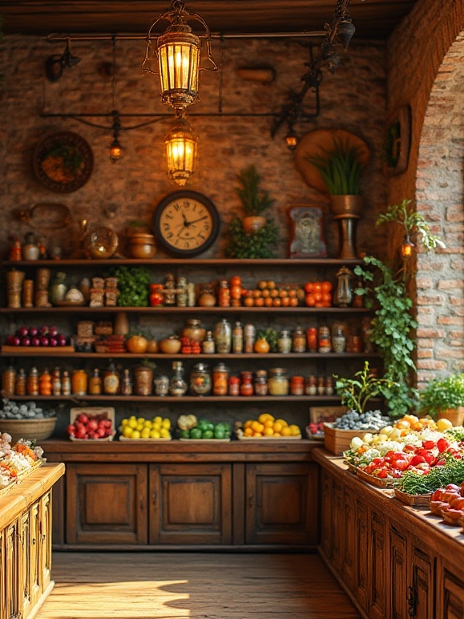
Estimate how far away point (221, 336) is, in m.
6.824
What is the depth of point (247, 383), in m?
6.871
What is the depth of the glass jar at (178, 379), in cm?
689.3
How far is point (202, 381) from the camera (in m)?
6.832
